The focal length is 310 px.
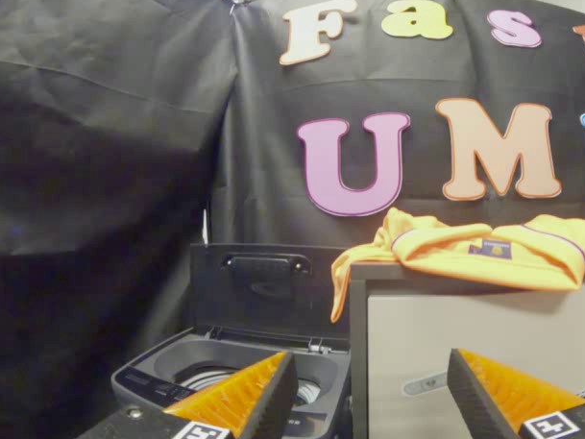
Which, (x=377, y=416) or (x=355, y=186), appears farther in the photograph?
(x=355, y=186)

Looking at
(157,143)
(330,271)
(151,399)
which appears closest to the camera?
(151,399)

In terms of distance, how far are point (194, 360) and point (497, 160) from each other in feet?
2.906

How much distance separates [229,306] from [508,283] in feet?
1.849

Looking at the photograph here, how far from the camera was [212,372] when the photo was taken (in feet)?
2.013

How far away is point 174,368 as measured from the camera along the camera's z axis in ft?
1.813

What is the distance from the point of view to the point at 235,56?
2.924 ft

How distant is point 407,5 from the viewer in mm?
746

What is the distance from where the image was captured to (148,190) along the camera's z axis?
0.671m

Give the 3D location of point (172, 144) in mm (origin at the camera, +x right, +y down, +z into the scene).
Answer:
(-302, -205, 714)

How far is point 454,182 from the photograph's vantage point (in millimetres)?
672

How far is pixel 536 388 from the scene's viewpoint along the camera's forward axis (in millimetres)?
72

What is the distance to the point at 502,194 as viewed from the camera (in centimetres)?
62.9

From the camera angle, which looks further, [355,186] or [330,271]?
[355,186]

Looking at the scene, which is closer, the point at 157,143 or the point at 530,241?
the point at 530,241

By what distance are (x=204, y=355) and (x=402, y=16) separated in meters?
1.190

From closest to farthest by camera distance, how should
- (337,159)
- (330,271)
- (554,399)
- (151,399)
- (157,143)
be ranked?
(554,399) < (151,399) < (330,271) < (157,143) < (337,159)

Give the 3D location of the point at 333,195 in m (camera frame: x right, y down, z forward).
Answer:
(0.105, -0.072, 0.811)

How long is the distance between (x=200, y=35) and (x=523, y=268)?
1.027 meters

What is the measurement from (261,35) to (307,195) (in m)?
0.658

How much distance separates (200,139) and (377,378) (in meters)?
0.751

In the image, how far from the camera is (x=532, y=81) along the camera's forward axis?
601mm

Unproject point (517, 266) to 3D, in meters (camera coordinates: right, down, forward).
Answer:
(0.165, 0.041, 0.189)
